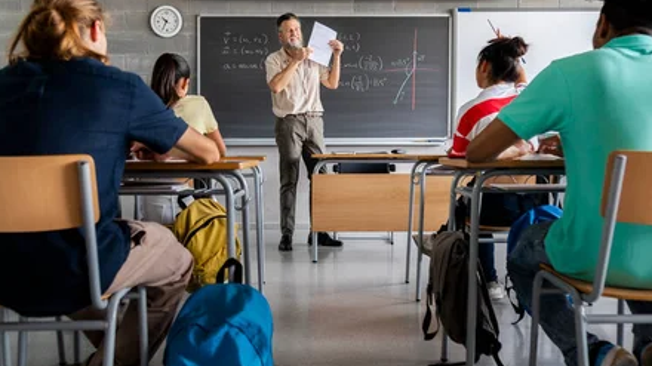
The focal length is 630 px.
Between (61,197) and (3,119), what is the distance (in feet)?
0.81

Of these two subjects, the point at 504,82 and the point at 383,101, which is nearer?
the point at 504,82

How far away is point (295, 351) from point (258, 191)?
657mm

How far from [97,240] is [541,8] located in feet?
16.2

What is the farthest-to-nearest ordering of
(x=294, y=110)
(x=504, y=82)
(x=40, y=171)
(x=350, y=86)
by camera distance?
(x=350, y=86)
(x=294, y=110)
(x=504, y=82)
(x=40, y=171)

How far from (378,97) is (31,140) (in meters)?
4.38

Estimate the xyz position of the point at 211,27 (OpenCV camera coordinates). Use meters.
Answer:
(-0.98, -1.34, 5.46)

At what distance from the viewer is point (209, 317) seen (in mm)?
1458

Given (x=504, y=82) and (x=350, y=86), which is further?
(x=350, y=86)

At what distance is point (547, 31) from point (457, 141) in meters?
3.42

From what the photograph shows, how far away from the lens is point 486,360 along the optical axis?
2.11 meters

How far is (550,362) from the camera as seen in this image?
2113 mm

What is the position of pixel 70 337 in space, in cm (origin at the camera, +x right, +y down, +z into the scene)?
(-91, 55, 231)

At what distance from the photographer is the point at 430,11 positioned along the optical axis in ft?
17.8

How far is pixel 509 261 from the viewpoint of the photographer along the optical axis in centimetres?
171

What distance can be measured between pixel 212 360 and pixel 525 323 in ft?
5.18

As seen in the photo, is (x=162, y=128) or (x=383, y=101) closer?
(x=162, y=128)

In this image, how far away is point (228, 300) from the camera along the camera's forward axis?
1513 mm

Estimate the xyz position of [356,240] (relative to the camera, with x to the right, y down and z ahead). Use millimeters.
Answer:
(234, 439, 4825)

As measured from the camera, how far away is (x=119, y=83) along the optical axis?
1.35 meters

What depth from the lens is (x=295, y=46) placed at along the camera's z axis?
4.41 meters

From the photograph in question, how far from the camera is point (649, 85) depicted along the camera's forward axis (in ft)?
4.16

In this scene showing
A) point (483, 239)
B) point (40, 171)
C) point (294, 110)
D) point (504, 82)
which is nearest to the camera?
point (40, 171)
